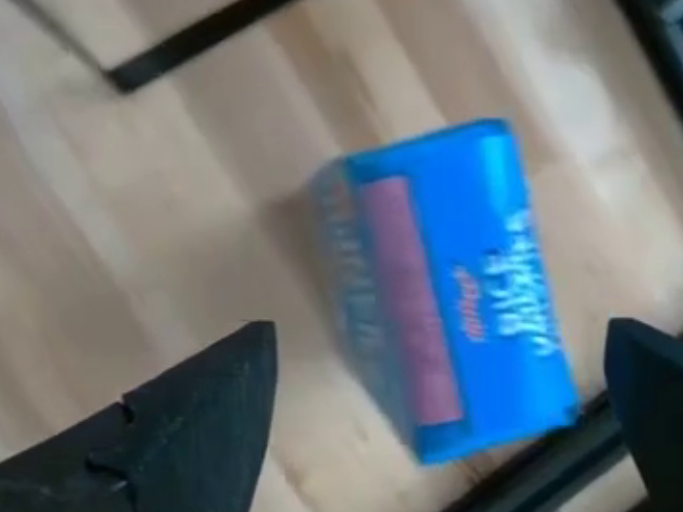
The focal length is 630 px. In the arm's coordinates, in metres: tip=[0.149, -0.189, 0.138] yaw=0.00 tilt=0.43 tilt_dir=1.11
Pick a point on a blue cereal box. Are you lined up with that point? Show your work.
Blue cereal box: pixel (456, 283)
Going straight down, the gripper lands at: (416, 327)
Error right in the image ≈ 0.008 m
Error up in the image ≈ 0.009 m
Image right, in the arm's axes = (cos(yaw), sin(yaw)) = (cos(0.00), sin(0.00)) = (1.000, 0.000)
Image up, in the arm's axes = (-sin(yaw), cos(yaw)) = (0.000, 1.000)
Move = error right · image right + error up · image up = 0.008 · (1.000, 0.000) + 0.009 · (0.000, 1.000) = (0.008, 0.009) m
New position = tip + move = (0.149, -0.189) + (0.008, 0.009) = (0.157, -0.180) m
Length of the move = √(0.008² + 0.009²) = 0.012 m
Lined up (within 0.02 m)? 0.012 < 0.02, so yes
